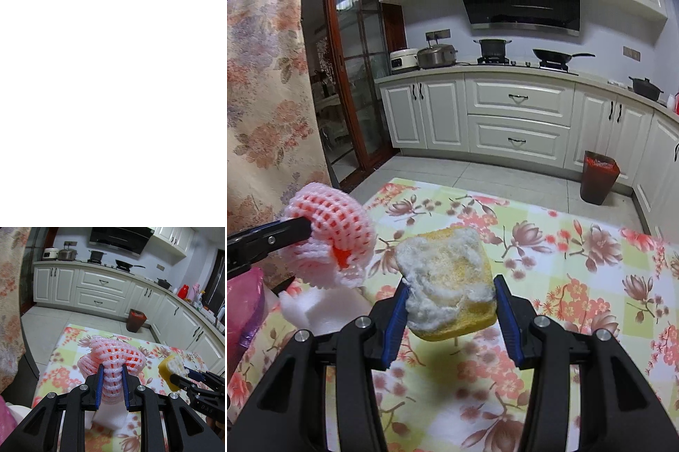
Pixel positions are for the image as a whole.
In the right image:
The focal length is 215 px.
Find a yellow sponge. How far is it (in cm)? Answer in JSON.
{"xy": [450, 282], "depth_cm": 11.2}
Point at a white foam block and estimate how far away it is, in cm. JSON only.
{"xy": [314, 309], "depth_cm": 18.6}
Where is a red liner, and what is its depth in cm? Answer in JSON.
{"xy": [601, 164], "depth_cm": 107.0}
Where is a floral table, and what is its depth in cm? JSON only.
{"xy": [610, 265], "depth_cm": 24.3}
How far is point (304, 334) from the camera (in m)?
0.06
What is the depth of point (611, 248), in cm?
26.2
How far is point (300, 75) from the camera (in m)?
0.34
